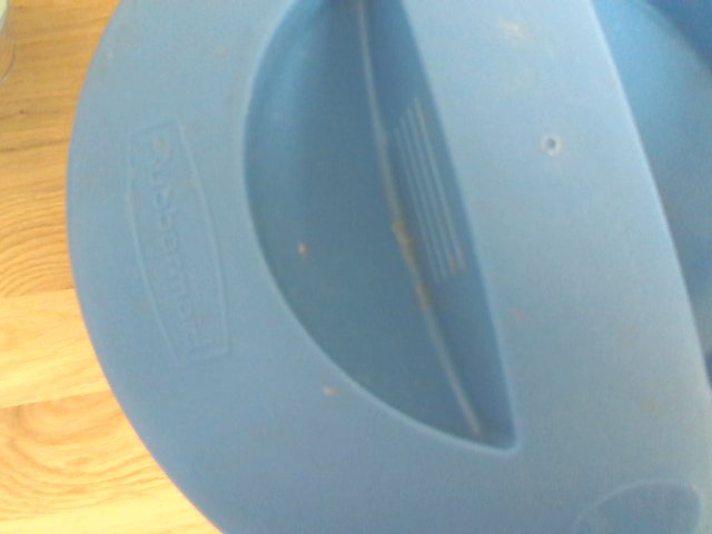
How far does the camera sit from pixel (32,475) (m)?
0.283 meters.
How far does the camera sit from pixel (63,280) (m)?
0.297 meters.
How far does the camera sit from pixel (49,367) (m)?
0.291 meters.
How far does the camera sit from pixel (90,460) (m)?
0.287 meters.
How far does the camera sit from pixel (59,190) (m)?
0.304 meters.
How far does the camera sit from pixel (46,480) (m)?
0.283 meters.
